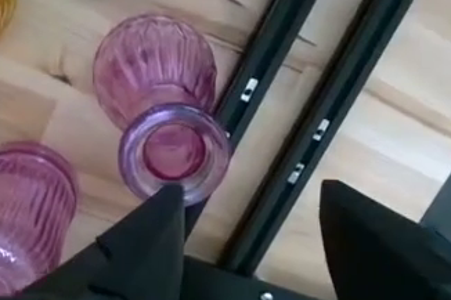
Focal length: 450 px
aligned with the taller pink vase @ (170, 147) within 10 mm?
no
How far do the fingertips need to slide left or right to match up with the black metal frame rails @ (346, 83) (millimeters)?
right 75 mm
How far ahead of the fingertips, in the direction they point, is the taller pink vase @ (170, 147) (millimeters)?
31 mm
